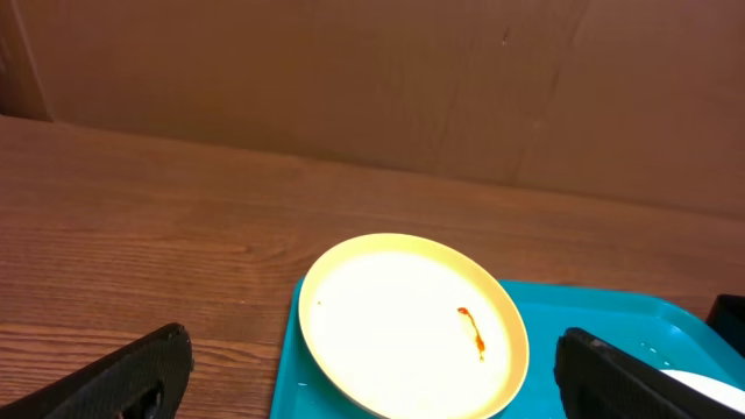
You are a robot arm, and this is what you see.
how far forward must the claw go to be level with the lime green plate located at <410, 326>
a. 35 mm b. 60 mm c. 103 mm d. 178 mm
d
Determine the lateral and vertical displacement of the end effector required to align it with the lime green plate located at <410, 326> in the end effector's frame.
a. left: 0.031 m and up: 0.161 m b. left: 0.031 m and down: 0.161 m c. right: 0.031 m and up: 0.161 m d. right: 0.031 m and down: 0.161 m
d
